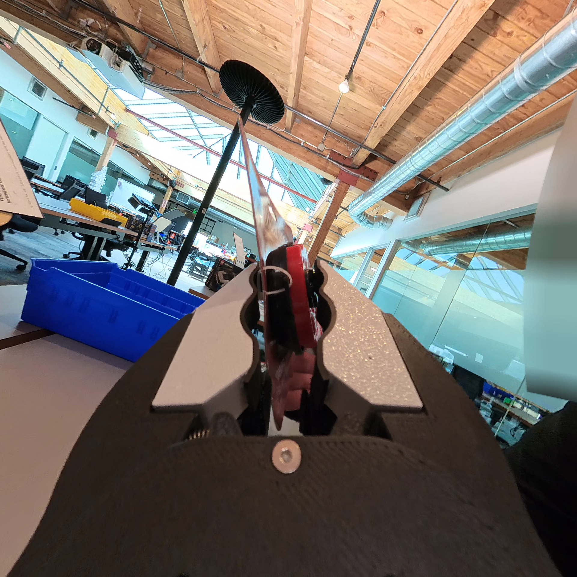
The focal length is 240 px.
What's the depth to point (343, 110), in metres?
Close to 3.36m.

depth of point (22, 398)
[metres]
Its depth is about 0.26m.

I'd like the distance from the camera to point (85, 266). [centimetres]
Around 48cm.

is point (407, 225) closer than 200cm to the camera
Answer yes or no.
no

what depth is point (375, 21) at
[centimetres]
That's 222cm.

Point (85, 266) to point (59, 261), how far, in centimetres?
It comes to 7cm.

